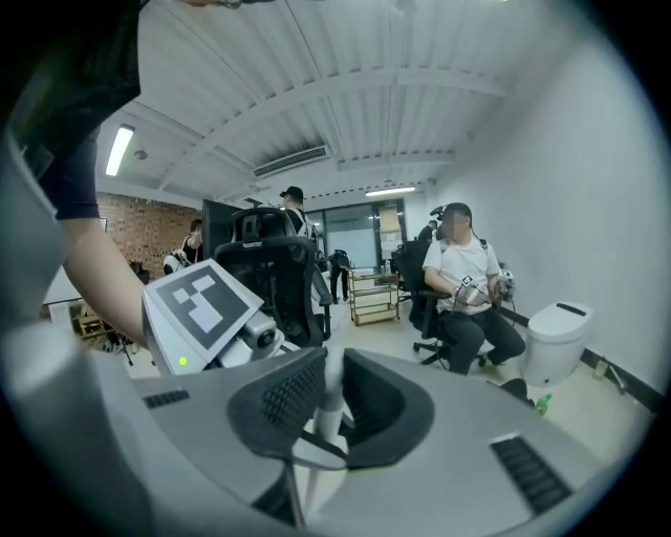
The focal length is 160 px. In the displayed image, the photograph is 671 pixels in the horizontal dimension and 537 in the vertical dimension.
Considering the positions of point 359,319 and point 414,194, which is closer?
point 359,319

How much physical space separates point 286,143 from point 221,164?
4.359ft

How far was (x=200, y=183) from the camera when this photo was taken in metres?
2.58

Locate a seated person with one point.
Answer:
(467,294)

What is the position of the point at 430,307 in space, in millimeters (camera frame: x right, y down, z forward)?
(637, 284, 948)

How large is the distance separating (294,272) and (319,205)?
4.59 m

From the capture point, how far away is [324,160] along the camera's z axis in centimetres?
237.9

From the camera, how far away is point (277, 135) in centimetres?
198.7

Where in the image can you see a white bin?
(557, 337)

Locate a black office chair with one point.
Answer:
[278,278]

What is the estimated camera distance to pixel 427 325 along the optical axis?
0.96 m

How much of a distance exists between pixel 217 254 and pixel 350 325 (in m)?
1.95

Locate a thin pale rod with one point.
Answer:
(331, 390)

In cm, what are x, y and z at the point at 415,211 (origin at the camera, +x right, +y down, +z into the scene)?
(235.8, -160.1, 421.3)

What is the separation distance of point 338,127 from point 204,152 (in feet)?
6.82

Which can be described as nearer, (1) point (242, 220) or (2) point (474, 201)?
(1) point (242, 220)

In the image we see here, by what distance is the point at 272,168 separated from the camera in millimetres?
2430

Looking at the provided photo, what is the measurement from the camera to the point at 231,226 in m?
1.60

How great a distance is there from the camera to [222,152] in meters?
1.98

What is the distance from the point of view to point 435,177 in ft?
11.71

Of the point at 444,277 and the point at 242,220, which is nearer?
the point at 242,220
